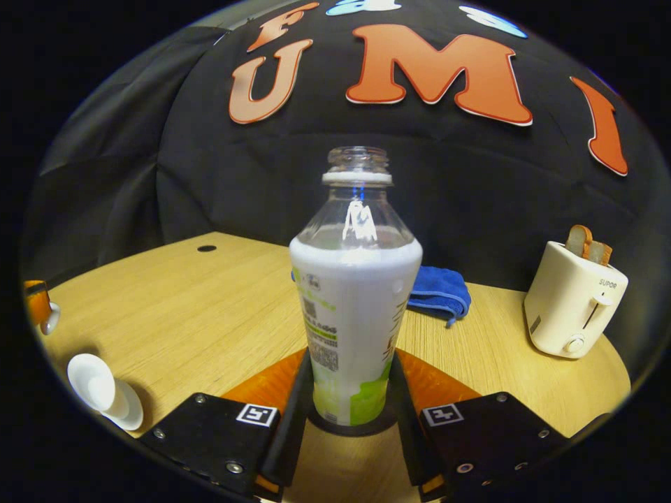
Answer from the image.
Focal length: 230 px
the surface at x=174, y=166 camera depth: 0.51 m
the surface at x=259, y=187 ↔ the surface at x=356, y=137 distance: 0.26 m
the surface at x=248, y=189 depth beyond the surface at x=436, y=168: 0.18 m
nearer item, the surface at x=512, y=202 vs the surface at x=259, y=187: the surface at x=512, y=202
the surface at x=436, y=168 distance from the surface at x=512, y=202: 0.15 m
